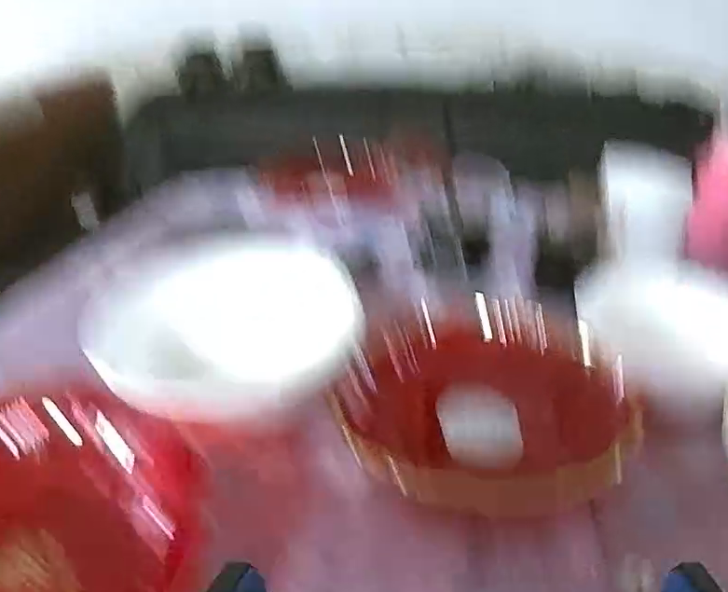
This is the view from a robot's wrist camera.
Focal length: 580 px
Is the distance from the camera to the spot at (19, 166) greater than the distance to the spot at (344, 65)?
no
The spot at (377, 117) — depth in cm?
149
I'd like to know which is nearer the camera: the spot at (726, 292) or the spot at (120, 100).
spot at (726, 292)
Estimate how far from the lens the spot at (211, 279) is. Measure in cm.
35
Less than 40 cm between the lens and the spot at (418, 453)?
yes
